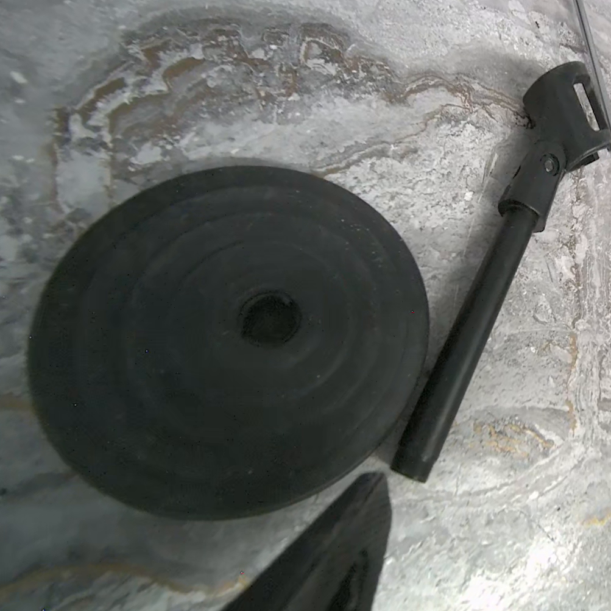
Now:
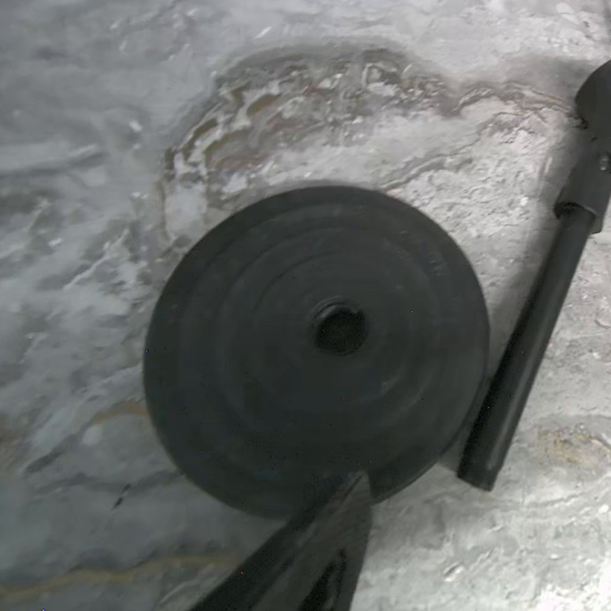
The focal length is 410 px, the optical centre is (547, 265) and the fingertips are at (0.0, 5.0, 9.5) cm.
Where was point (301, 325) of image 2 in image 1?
[226, 314]
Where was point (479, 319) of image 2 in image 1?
[420, 312]
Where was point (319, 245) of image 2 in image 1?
[248, 229]
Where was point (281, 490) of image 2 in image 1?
[197, 489]
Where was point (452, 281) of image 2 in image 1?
[393, 272]
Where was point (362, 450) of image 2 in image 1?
[291, 445]
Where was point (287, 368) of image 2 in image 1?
[208, 360]
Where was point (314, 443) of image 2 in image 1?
[237, 439]
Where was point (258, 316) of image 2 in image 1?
[175, 303]
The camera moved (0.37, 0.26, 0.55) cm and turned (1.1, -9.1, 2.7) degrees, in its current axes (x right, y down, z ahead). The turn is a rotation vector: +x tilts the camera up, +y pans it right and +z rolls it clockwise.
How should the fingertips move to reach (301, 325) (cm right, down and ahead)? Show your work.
Match in image 1: (226, 314)
Lens distortion: small
Corrected for the turn = (226, 314) rotated by (-1.1, 9.1, -2.7) degrees = (322, 329)
Shift in x = 322 - 301 = 21 px
Pixels from centre = 322 - 547 = -225 px
Depth = (focal length * move right - pixels from centre * move ahead) / shift = (410 * 0.37 - (-225) * 0.55) / 21 = (151.7 - (-123.75)) / 21 = 275.45 / 21 = 13.1 cm
Right of the camera = (x - centre x) * depth / focal length = (301 - 547) * 13.1 / 410 = -7.9 cm
Down from the camera = (y - centre y) * depth / focal length = (325 - 265) * 13.1 / 410 = 1.9 cm
Offset = (right, down, depth) - fingertips = (-7.9, 1.9, 13.1) - (0.0, 5.0, 9.5) = (-7.9, -3.1, 3.6) cm
Between the fingers? no
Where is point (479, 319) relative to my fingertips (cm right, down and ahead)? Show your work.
Match in image 1: (420, 312)
Lens distortion: small
Corrected for the turn = (420, 312) rotated by (-1.1, 9.1, -2.7) degrees = (491, 322)
Shift in x = 491 - 479 = 12 px
Pixels from centre = 491 - 547 = -56 px
Depth = (focal length * move right - pixels from centre * move ahead) / shift = (410 * 0.37 - (-56) * 0.55) / 12 = (151.7 - (-30.8)) / 12 = 182.5 / 12 = 15.2 cm
Right of the camera = (x - centre x) * depth / focal length = (479 - 547) * 15.2 / 410 = -2.5 cm
Down from the camera = (y - centre y) * depth / focal length = (319 - 265) * 15.2 / 410 = 2.0 cm
Offset = (right, down, depth) - fingertips = (-2.5, 2.0, 15.2) - (0.0, 5.0, 9.5) = (-2.5, -3.0, 5.7) cm
Between the fingers? no
